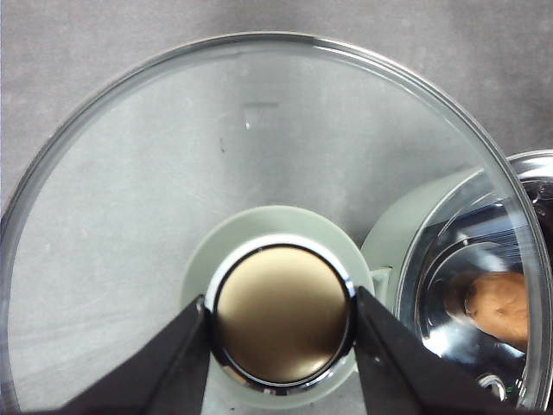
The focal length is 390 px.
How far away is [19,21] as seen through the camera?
40.7 centimetres

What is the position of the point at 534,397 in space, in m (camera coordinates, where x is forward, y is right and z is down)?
(0.159, 0.100, 0.077)

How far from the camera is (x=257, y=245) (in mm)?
112

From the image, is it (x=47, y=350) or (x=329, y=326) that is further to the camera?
(x=47, y=350)

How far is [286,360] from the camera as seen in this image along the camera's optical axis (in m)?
0.107

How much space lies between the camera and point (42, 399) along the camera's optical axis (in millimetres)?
310

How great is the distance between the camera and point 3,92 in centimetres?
39.5

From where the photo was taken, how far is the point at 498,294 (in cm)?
32.0

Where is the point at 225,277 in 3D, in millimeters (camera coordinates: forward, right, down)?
(110, -17, 20)

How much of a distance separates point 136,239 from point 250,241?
0.301 m

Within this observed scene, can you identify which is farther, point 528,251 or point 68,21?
point 68,21

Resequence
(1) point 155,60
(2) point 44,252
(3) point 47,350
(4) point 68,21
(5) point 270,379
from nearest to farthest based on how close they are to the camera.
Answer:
(5) point 270,379 < (1) point 155,60 < (3) point 47,350 < (2) point 44,252 < (4) point 68,21

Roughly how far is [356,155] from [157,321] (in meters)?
0.256

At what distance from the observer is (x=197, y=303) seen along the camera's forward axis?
0.113 meters

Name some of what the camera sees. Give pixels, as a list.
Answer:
- clear glass lid (174,173)

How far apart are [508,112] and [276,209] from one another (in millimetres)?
383

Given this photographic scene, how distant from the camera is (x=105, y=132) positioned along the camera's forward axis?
0.394 m

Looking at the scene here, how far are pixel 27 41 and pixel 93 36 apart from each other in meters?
0.068
